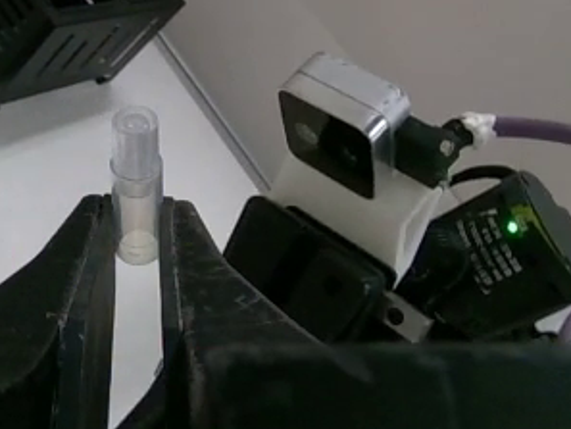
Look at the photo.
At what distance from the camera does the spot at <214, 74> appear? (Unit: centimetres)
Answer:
~93.0 centimetres
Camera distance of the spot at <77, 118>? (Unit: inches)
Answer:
~27.8 inches
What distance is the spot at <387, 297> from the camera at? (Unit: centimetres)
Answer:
~27.1 centimetres
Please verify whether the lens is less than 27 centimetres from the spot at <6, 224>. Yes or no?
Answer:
no
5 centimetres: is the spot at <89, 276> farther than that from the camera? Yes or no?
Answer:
yes
